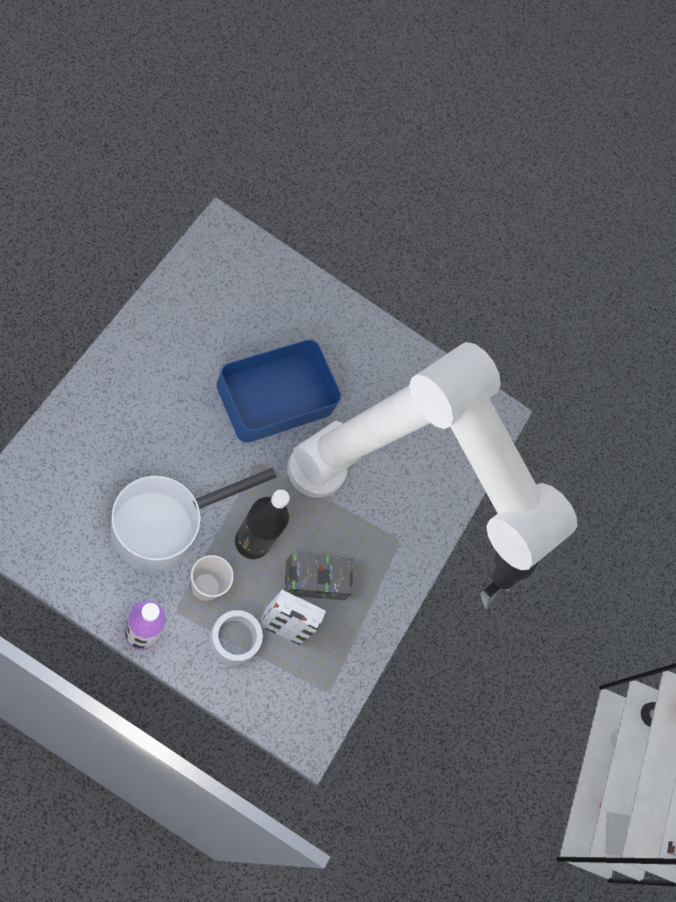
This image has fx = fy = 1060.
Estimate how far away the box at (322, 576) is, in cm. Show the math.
Real span ≈ 13.5 cm
Opposite edges: (285, 574), (351, 579)
Apparent span = sqrt((351 - 285)^2 + (579 - 574)^2) = 66 px
Distance = focal length * real span / apparent span = 1060 * 13.5 / 66 = 216.8 cm
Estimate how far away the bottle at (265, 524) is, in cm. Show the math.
Real span ≈ 7.3 cm
Opposite edges: (248, 513), (280, 534)
Apparent span = sqrt((280 - 248)^2 + (534 - 513)^2) = 38 px
Distance = focal length * real span / apparent span = 1060 * 7.3 / 38 = 203.6 cm
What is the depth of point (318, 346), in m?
2.31
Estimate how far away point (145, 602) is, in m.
1.95
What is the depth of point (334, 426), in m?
2.17
